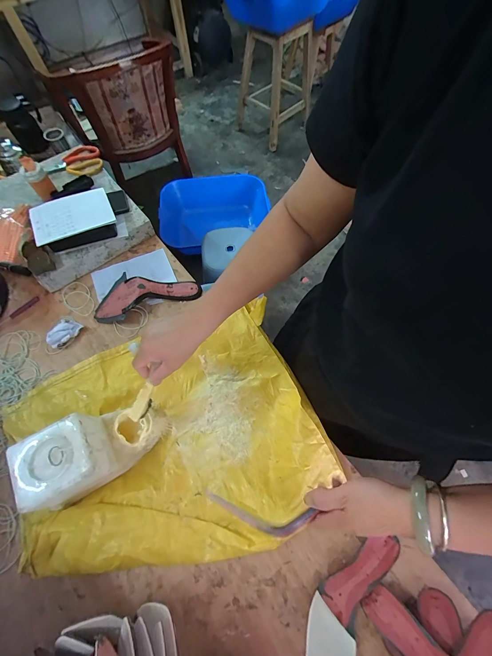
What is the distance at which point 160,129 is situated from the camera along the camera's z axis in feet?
4.94

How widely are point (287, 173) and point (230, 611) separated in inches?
80.14

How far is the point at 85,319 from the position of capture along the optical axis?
2.152ft

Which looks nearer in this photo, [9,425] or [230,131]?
[9,425]

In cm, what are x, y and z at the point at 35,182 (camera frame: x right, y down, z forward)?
(-53.3, -36.9, 70.2)

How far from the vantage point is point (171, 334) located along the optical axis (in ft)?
1.33

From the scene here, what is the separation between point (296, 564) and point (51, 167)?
1.14m

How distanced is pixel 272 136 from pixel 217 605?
2.26 meters

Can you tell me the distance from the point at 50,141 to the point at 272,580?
5.676 ft

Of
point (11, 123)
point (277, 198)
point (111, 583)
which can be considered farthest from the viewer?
point (277, 198)

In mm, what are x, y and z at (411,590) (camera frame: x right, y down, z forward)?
(270, 428, 452)

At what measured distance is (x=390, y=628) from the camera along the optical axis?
1.325 ft

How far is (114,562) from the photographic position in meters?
0.44

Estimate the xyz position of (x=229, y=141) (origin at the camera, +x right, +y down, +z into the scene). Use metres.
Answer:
(-0.115, -1.324, 1.971)

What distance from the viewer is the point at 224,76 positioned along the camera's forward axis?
7.090 feet

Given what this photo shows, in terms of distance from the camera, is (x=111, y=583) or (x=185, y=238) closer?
(x=111, y=583)

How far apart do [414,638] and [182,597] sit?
0.34 m

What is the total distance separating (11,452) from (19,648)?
0.29 metres

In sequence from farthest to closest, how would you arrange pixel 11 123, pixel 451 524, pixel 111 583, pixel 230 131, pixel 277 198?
pixel 230 131 > pixel 277 198 > pixel 11 123 > pixel 111 583 > pixel 451 524

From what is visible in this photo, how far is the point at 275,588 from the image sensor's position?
45.3 cm

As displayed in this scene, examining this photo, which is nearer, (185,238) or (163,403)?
(163,403)

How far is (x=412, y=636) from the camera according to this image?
15.07 inches

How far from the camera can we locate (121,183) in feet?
6.20
